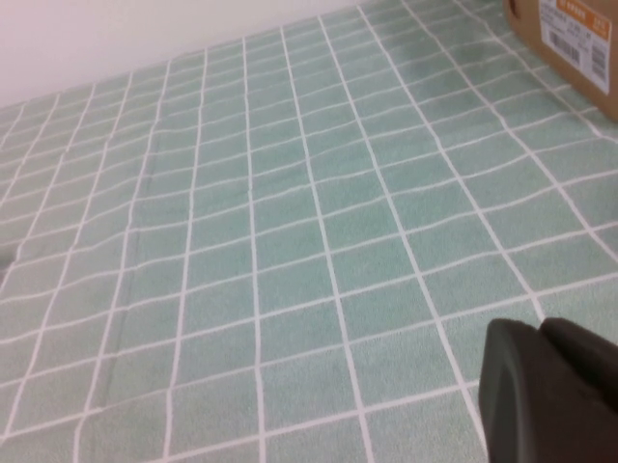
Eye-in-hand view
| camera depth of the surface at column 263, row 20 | 28.7 in. |
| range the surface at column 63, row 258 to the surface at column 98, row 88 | 14.4 in. |
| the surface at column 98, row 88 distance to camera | 29.0 in. |
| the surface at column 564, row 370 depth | 3.3 in. |
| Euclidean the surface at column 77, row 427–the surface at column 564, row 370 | 11.2 in. |
